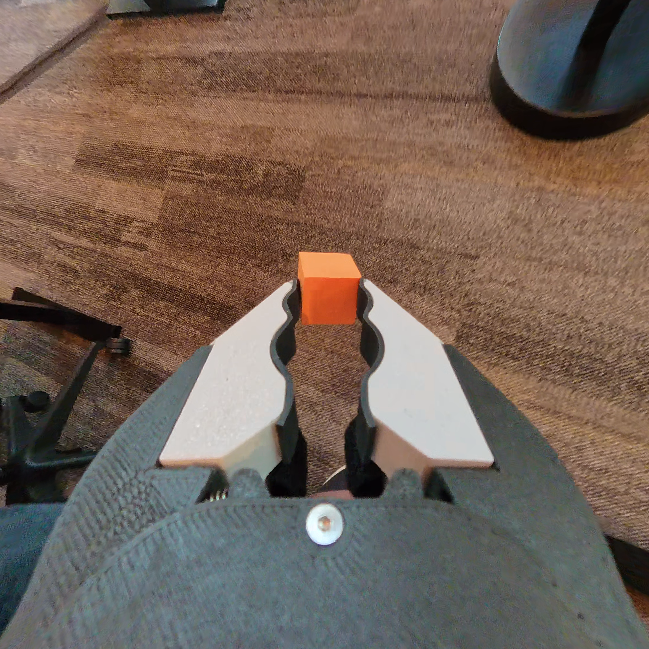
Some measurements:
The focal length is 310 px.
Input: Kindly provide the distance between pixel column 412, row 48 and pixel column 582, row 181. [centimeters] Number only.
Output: 56.5
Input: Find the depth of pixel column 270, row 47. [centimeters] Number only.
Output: 95.1
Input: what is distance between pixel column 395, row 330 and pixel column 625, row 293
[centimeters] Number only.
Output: 79.0
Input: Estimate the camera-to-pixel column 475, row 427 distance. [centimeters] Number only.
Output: 7.0
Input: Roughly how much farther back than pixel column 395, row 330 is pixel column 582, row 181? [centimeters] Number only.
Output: 55.6
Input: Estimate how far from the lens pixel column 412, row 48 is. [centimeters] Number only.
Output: 80.1
